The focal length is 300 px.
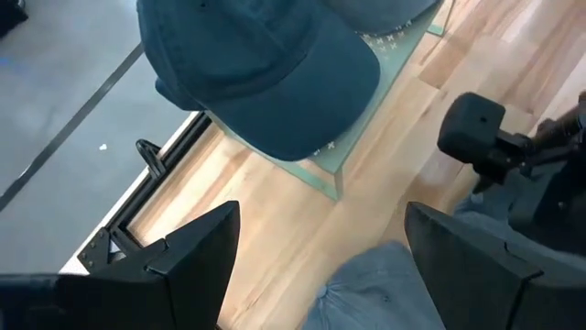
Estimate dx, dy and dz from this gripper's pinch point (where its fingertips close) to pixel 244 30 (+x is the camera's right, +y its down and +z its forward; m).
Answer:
(-0.050, -0.128, 0.125)

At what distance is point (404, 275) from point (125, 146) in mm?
1631

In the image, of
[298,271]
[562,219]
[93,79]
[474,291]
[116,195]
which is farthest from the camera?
[93,79]

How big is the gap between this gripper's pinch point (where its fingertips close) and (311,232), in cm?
32.7

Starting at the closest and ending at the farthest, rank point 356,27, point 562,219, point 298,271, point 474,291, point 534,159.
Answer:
point 474,291 < point 562,219 < point 534,159 < point 356,27 < point 298,271

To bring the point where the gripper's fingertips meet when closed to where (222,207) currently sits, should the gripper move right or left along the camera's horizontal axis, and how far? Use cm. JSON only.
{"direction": "left", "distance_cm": 3.4}

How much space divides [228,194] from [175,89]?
0.790 feet

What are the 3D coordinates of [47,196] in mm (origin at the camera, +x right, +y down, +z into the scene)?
(-1351, 160, 1598)

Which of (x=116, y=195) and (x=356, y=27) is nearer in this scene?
(x=356, y=27)

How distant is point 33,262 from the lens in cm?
150.2

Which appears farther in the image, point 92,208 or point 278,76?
point 92,208

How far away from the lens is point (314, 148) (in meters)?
0.279

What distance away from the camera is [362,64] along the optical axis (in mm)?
282

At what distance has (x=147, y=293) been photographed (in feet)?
0.168

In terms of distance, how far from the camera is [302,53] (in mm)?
263

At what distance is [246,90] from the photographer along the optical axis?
0.846 ft

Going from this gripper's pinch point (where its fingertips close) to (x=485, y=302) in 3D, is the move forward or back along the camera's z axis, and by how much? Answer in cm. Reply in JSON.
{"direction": "back", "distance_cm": 4.2}

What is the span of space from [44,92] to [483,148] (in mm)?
2374

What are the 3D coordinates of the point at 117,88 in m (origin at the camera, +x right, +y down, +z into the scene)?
(-1.028, -0.457, 1.705)

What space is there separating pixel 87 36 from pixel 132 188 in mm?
1959

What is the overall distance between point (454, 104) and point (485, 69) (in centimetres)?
23.0

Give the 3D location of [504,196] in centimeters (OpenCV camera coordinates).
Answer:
(24.7, 3.5, 34.7)

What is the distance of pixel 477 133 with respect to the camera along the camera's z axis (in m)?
0.255

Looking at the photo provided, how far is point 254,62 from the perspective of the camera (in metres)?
0.246

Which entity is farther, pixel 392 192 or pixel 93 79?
pixel 93 79

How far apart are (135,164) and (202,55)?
1.496 metres

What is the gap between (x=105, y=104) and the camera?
1.690 m
